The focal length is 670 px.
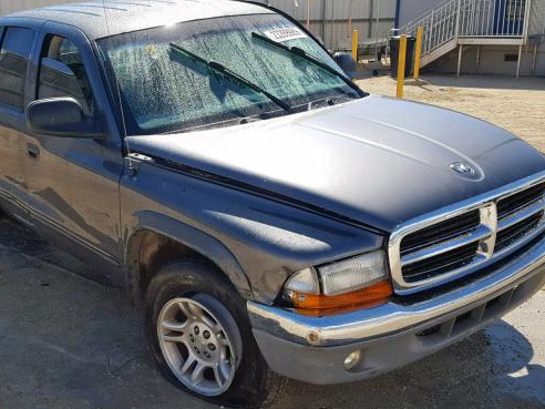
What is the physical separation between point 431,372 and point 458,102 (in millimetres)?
10960

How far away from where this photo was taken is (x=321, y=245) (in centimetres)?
265

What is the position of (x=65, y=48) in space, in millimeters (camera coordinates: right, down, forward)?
(-1235, -934, 3939)

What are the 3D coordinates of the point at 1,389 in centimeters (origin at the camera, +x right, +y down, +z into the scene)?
(-145, 99, 351)

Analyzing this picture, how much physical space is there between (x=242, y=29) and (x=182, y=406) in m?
2.30

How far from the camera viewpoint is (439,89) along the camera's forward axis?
1601 cm

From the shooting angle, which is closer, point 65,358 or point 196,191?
point 196,191

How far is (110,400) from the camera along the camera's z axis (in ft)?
11.2

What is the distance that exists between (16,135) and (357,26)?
2289cm

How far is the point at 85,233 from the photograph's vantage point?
388 cm

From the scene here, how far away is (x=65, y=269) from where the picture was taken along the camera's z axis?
201 inches

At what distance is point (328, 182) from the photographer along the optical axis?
288cm

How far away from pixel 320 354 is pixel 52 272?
3.08 m

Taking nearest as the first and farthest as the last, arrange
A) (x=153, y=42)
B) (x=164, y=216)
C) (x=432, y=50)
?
(x=164, y=216) → (x=153, y=42) → (x=432, y=50)

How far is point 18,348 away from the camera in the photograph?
3938mm

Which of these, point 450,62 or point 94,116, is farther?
point 450,62

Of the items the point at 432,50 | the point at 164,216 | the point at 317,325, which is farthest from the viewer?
the point at 432,50

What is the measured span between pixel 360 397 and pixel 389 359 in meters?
0.76

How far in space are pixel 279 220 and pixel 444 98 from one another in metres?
12.5

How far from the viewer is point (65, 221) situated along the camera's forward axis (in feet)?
13.2

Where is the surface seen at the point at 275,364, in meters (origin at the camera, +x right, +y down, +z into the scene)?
(0.01, 0.67, 2.80)

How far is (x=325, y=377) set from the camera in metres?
2.74

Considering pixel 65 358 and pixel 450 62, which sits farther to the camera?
pixel 450 62
